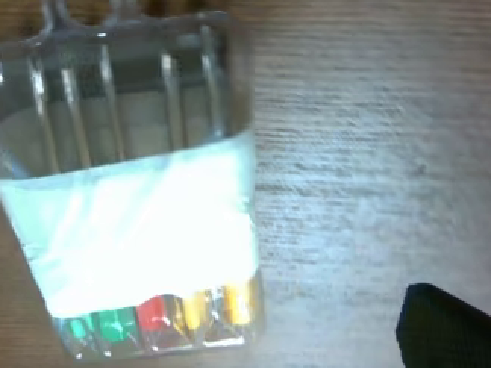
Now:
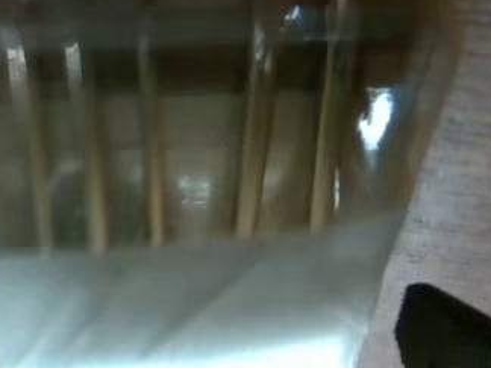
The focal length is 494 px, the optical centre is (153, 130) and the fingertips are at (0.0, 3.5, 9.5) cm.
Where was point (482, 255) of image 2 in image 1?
[347, 185]
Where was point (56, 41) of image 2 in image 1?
[56, 68]
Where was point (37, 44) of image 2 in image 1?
[44, 73]
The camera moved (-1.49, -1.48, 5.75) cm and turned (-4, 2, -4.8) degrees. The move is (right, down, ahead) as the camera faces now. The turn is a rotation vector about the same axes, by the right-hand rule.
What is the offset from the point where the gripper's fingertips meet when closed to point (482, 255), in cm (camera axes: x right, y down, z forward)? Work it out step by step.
Same point in image 1: (347, 185)
Lens distortion: small
Corrected for the turn = (347, 185) rotated by (4, -2, 4.8) degrees = (322, 165)
Shift in x = 322 - 482 = -160 px
Pixels from centre = 322 - 153 = 169 px
Depth = (focal length * move right - pixels from centre * move ahead) / shift = (494 * (-1.49) - 169 * 5.75) / (-160) = (-736.06 - 971.75) / (-160) = -1707.81 / (-160) = 10.7 cm
Right of the camera = (x - centre x) * depth / focal length = (482 - 153) * 10.7 / 494 = 7.1 cm
Down from the camera = (y - centre y) * depth / focal length = (255 - 130) * 10.7 / 494 = 2.7 cm
From the fingertips = (right, down, depth) - fingertips = (7.1, 2.7, 10.7) - (0.0, 3.5, 9.5) = (7.1, -0.8, 1.2) cm
Between the fingers? no
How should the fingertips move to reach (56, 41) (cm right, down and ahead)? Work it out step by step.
Same point in image 1: (56, 68)
Lens distortion: small, but there's too little parallax to triangulate reliably
Depth: about 8.0 cm
Right of the camera = (x - centre x) * depth / focal length = (56 - 153) * 8.0 / 494 = -1.6 cm
Down from the camera = (y - centre y) * depth / focal length = (41 - 130) * 8.0 / 494 = -1.4 cm
From the fingertips = (right, down, depth) - fingertips = (-1.6, -1.4, 8.0) - (0.0, 3.5, 9.5) = (-1.6, -4.9, -1.5) cm
Between the fingers? no
